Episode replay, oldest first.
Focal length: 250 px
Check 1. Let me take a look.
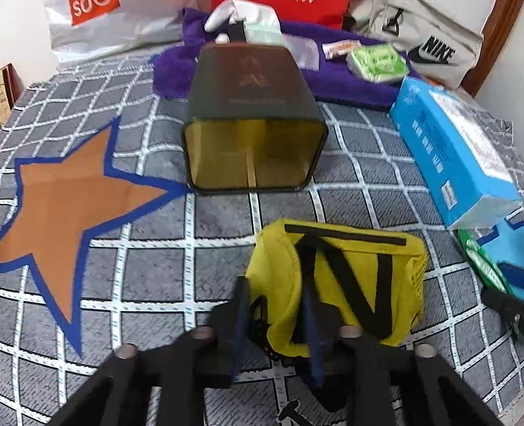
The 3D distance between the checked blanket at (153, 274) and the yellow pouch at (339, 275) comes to 10.4 centimetres.
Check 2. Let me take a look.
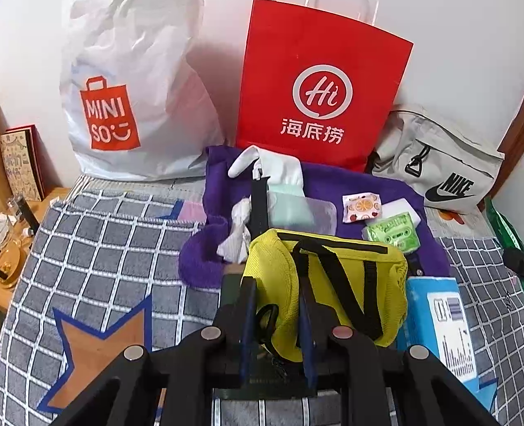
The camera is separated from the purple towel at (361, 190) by 41.2 centimetres.
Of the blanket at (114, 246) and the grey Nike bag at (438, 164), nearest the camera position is the blanket.
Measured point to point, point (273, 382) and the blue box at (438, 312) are 19.9 centimetres apart.
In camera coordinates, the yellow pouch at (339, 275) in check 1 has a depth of 12.8 centimetres.
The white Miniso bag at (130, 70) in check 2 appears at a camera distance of 21.6 centimetres.
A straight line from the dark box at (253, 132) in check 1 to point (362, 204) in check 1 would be 9.9 centimetres long.
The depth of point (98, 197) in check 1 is 15.5 centimetres.
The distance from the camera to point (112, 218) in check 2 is 30.6 centimetres.
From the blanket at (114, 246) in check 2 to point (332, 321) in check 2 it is 29.3 centimetres.
